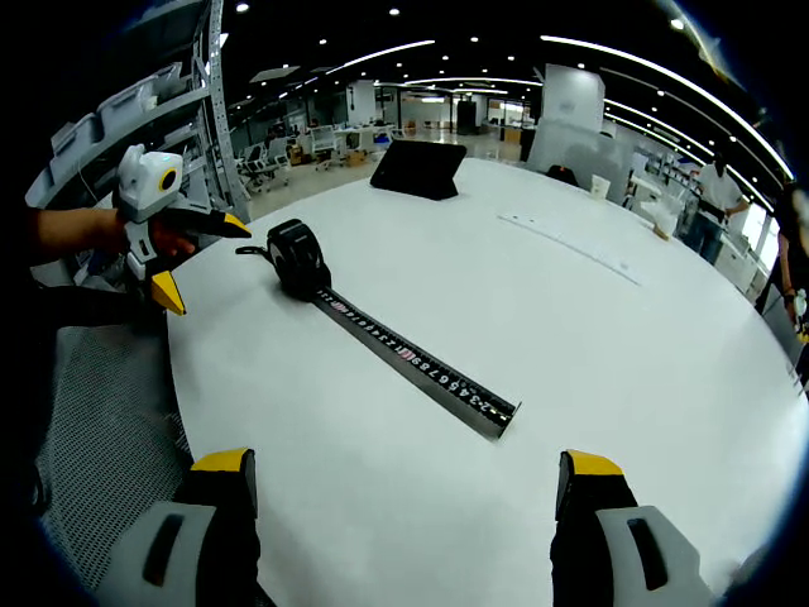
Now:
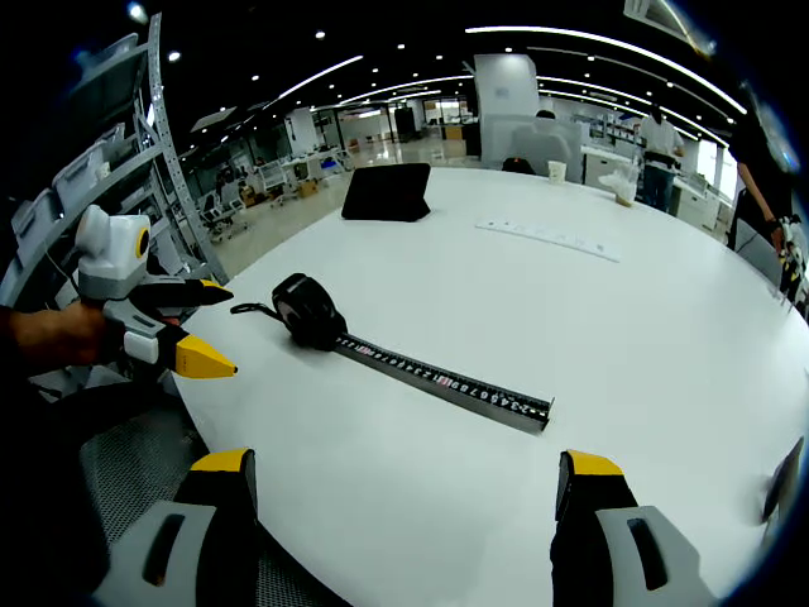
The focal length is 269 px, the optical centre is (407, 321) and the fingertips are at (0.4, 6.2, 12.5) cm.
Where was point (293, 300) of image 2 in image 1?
[282, 243]
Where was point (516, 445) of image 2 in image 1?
[467, 445]
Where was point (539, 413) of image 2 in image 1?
[499, 416]
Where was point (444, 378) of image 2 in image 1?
[407, 351]
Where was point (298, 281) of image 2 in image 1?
[293, 225]
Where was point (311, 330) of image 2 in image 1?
[293, 276]
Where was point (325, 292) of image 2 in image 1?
[315, 241]
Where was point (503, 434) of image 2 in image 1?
[456, 429]
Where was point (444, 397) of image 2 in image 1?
[401, 372]
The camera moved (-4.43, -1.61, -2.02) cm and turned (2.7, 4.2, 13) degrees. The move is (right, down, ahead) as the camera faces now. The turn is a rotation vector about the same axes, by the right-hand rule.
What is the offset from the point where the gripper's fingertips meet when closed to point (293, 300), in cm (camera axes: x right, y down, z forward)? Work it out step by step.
Same point in image 1: (282, 243)
Lens distortion: too large to triangulate
Estimated depth ≈ 27.8 cm
Right of the camera ≈ -12.5 cm
Down from the camera ≈ -2.4 cm
Offset = (right, down, depth) − fingertips = (-12.5, -2.4, 27.8) − (0.4, 6.2, 12.5) = (-12.9, -8.6, 15.3) cm
If I closed now, would that point be between the fingertips? no
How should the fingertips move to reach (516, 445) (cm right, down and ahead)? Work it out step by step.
Same point in image 1: (467, 445)
Lens distortion: too large to triangulate
Estimated depth ≈ 19.6 cm
Right of the camera ≈ 9.2 cm
Down from the camera ≈ 10.4 cm
Offset = (right, down, depth) − fingertips = (9.2, 10.4, 19.6) − (0.4, 6.2, 12.5) = (8.8, 4.2, 7.1) cm
If I closed now, would that point be between the fingertips? no
